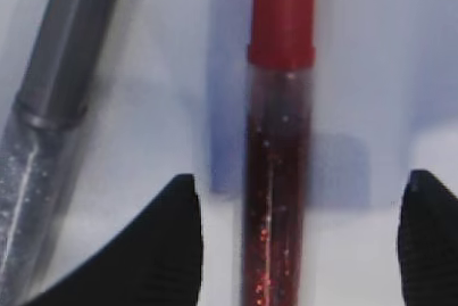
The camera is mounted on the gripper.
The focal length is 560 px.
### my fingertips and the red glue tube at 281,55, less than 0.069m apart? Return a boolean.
True

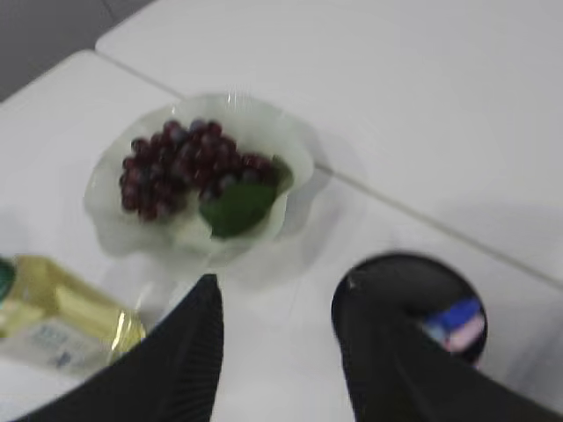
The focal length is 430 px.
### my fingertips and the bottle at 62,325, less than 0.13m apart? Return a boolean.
False

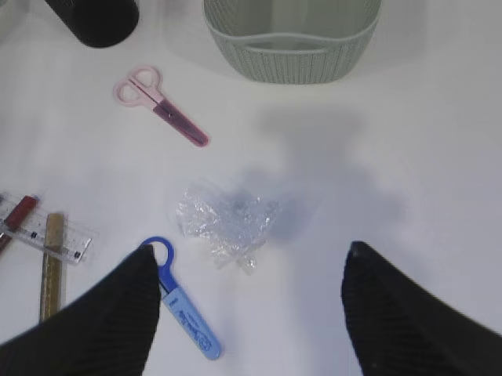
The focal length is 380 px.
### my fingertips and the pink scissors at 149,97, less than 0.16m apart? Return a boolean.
False

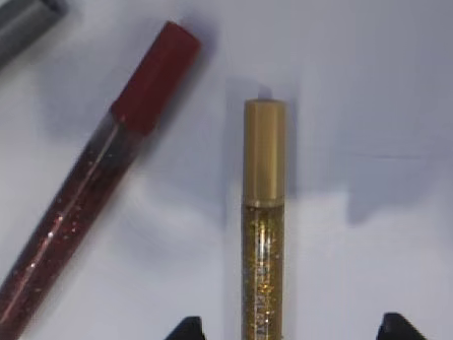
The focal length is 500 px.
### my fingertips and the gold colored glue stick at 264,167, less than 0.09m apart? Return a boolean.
True

